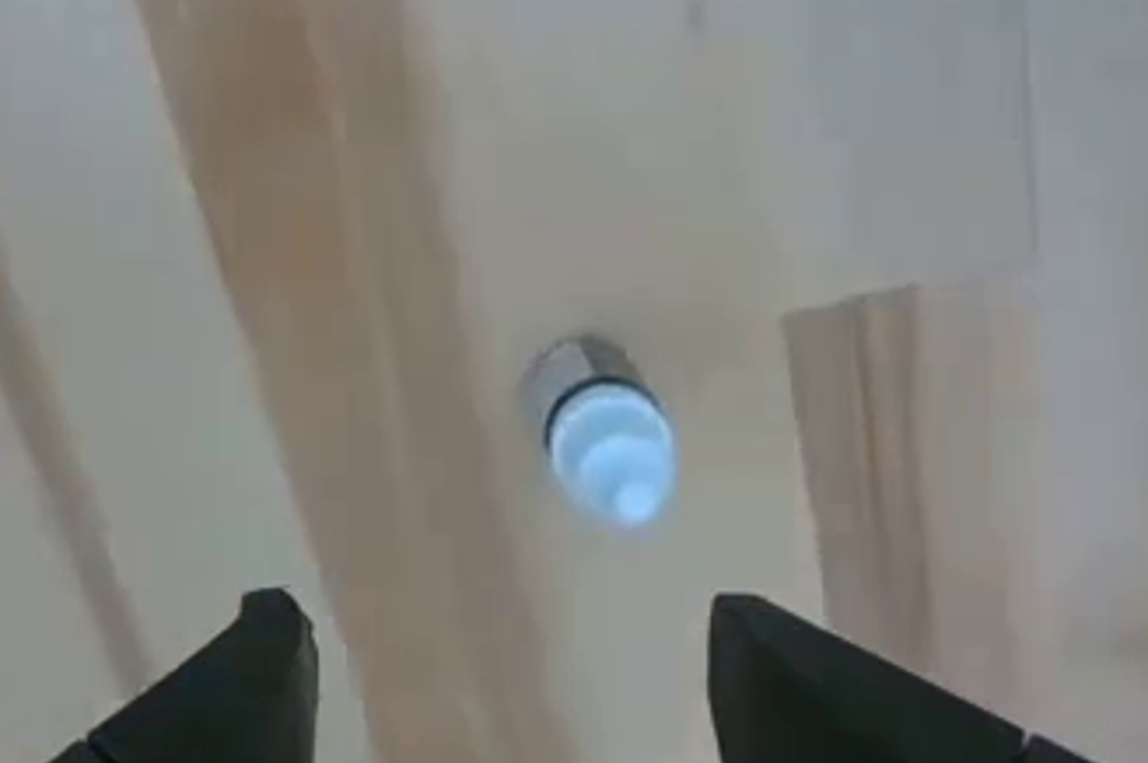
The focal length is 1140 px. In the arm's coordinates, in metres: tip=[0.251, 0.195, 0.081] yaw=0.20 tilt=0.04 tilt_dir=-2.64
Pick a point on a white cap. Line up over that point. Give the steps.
White cap: at (607, 439)
Spot straight below the gripper: (493, 349)
Error right in the image ~ 0.015 m
Error up in the image ~ -0.002 m
Image right, in the arm's axes = (cos(yaw), sin(yaw)) = (cos(0.20), sin(0.20)) = (0.980, 0.199)
Image up, in the arm's axes = (-sin(yaw), cos(yaw)) = (-0.199, 0.980)
Move = error right * image right + error up * image up = 0.015 * (0.980, 0.199) + (-0.002) * (-0.199, 0.980) = (0.015, 0.001) m
Target = tip + move = (0.251, 0.195) + (0.015, 0.001) = (0.266, 0.196) m
Length of the move = sqrt(0.015**2 + 0.001**2) = 0.015 m
Already lined up (within 0.02 m)? 0.015 < 0.02, so yes
